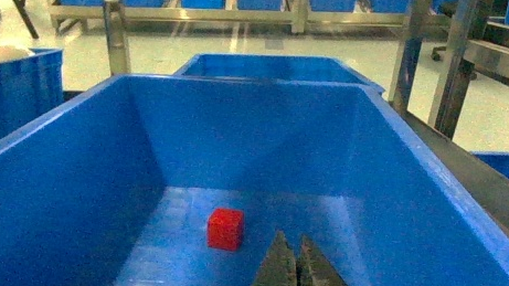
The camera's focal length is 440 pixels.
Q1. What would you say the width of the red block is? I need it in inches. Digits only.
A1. 1.6

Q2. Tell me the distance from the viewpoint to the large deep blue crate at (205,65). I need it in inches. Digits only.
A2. 39.3

